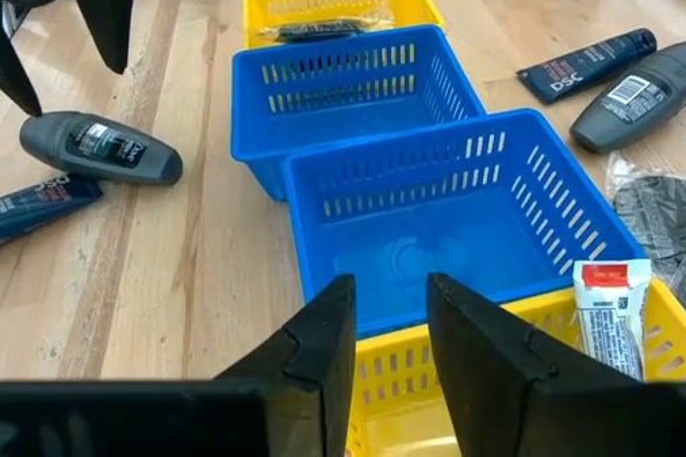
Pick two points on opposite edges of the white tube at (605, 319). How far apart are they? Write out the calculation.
True size ~ 2.7 cm
Endpoints: (579, 319), (643, 319)
Size in pixels = 643 - 579 = 64 px
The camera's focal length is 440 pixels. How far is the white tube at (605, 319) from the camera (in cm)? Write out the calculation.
Depth = focal length * true size / size in pixels = 440 * 2.7 / 64 = 18.6 cm
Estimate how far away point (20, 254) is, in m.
0.29
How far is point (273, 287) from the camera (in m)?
0.26
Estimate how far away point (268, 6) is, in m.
0.40
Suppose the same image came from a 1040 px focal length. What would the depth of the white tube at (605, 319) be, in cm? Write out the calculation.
Depth = focal length * true size / size in pixels = 1040 * 2.7 / 64 = 43.9 cm
